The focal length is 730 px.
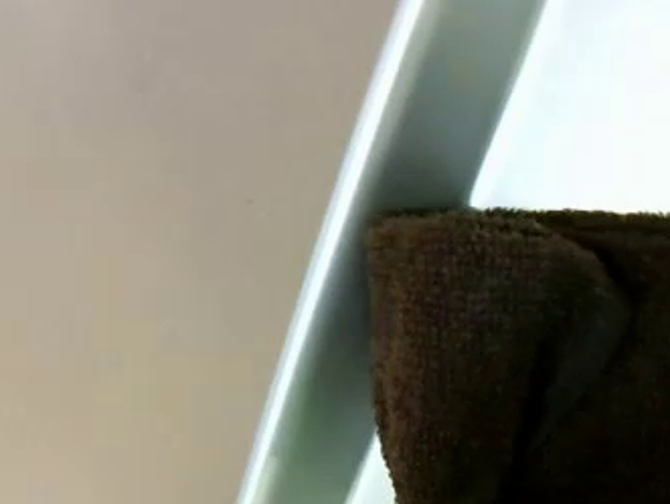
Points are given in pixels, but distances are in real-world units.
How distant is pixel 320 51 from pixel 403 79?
45 mm

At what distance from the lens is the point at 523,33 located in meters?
0.14

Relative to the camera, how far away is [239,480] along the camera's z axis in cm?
19.6

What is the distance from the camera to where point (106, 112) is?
21.1cm

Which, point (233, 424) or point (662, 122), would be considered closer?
point (662, 122)

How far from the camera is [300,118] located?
176mm

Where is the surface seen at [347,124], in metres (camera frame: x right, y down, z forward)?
(0.002, -0.030, 0.170)

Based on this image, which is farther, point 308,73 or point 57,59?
point 57,59

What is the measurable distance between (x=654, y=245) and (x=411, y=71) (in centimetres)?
5.4

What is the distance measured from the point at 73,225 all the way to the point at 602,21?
163mm

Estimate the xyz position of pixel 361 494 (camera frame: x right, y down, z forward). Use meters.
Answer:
(0.006, 0.058, 0.171)

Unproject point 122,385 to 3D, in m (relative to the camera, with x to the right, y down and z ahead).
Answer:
(-0.065, 0.039, 0.217)

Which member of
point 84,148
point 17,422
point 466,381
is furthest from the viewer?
point 17,422

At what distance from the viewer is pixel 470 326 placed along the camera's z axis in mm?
115

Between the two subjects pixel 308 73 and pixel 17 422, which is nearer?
pixel 308 73

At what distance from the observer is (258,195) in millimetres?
184

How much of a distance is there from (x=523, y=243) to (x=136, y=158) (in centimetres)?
12.9

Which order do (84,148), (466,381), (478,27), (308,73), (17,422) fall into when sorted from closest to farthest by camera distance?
(466,381), (478,27), (308,73), (84,148), (17,422)

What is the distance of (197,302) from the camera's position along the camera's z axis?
197 mm

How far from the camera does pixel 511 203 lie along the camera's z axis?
0.15m

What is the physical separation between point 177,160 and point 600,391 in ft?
0.42

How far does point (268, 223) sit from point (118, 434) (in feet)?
0.29

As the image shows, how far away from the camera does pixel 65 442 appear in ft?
0.77
